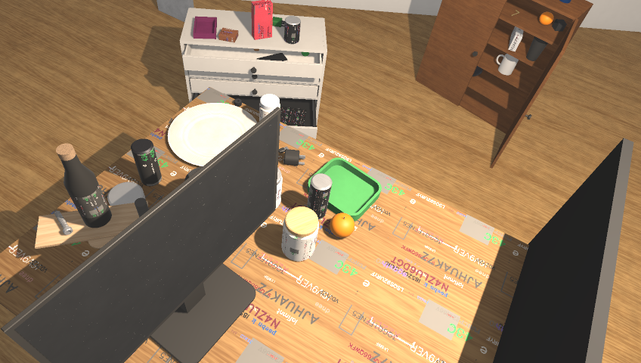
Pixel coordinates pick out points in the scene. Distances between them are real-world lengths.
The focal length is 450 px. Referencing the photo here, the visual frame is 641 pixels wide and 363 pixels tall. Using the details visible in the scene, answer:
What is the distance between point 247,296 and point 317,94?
5.108 feet

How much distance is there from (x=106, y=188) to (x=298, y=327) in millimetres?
621

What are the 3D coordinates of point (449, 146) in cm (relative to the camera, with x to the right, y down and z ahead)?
(73.5, -20.0, 254.3)

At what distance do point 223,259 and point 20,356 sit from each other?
1183mm

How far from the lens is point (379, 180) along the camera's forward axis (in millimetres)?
1288

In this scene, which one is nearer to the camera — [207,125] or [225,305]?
[225,305]

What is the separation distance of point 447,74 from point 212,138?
183.7 cm

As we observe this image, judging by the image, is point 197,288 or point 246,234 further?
point 246,234

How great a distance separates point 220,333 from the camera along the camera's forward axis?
0.955 m

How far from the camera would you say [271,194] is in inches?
39.38

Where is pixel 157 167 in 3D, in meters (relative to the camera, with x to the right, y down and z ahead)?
(-0.423, -0.036, 1.157)

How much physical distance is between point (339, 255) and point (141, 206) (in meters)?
0.480

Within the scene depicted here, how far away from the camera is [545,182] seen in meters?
2.444

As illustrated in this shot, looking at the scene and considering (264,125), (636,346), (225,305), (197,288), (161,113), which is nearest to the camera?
(264,125)

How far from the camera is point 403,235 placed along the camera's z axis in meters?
1.176

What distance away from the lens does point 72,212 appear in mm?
1035

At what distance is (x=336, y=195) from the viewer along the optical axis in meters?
1.233

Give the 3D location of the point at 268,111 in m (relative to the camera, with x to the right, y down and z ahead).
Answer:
(-0.150, -0.203, 1.292)

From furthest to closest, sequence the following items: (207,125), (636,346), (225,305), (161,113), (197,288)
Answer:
(161,113)
(636,346)
(207,125)
(225,305)
(197,288)

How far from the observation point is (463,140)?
2.588m

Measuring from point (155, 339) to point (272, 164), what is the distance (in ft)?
1.448

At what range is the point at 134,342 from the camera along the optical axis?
81.2 cm
